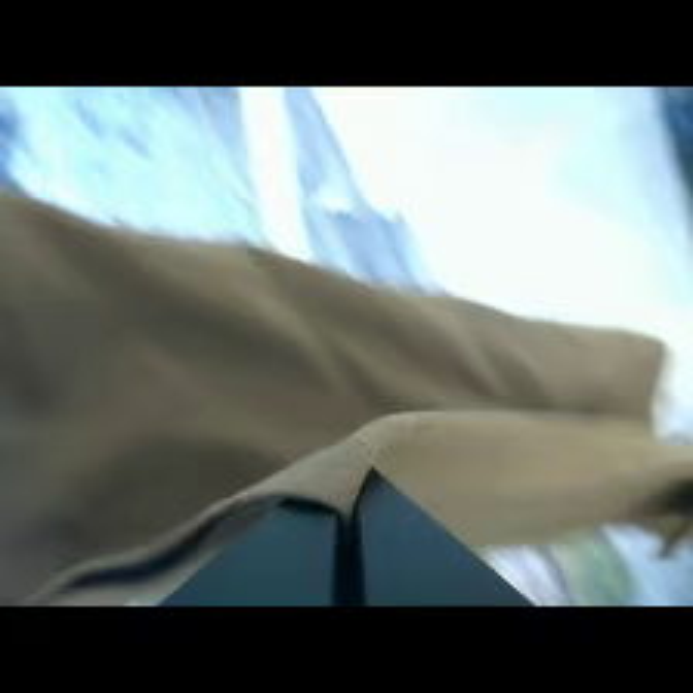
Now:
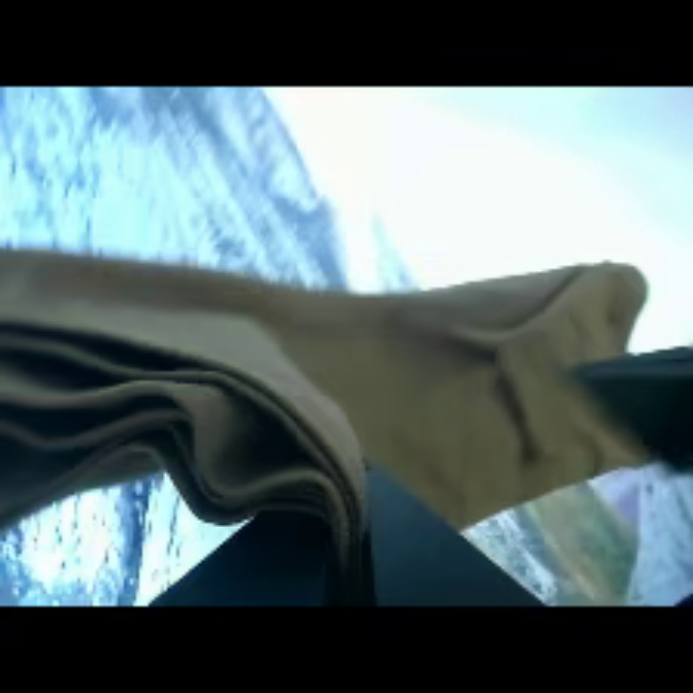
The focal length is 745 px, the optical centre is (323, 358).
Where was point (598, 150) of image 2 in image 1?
[613, 202]
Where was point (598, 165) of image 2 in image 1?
[614, 216]
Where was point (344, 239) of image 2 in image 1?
[418, 238]
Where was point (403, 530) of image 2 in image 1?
on the gripper
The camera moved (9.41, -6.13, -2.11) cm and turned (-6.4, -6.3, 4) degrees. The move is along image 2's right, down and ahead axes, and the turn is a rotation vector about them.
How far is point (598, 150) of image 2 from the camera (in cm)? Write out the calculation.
Same point in image 1: (613, 202)
Lens distortion: small
Corrected for the turn = (613, 202) rotated by (6.4, 6.3, -4) degrees = (708, 77)
Parallax in x = 708 - 598 = 110 px
Pixels from centre = 708 - 323 = 385 px
Depth = (focal length × move right - pixels from centre × move ahead) / parallax = (745 × 9.41 - 385 × (-2.11)) / 110 = (7010.45 - (-812.35)) / 110 = 7822.8 / 110 = 71.1 cm
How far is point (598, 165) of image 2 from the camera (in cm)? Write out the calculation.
Same point in image 1: (614, 216)
Lens distortion: small
Corrected for the turn = (614, 216) rotated by (6.4, 6.3, -4) degrees = (709, 93)
Parallax in x = 709 - 598 = 111 px
Pixels from centre = 709 - 323 = 386 px
Depth = (focal length × move right - pixels from centre × move ahead) / parallax = (745 × 9.41 - 386 × (-2.11)) / 111 = (7010.45 - (-814.46)) / 111 = 7824.91 / 111 = 70.5 cm
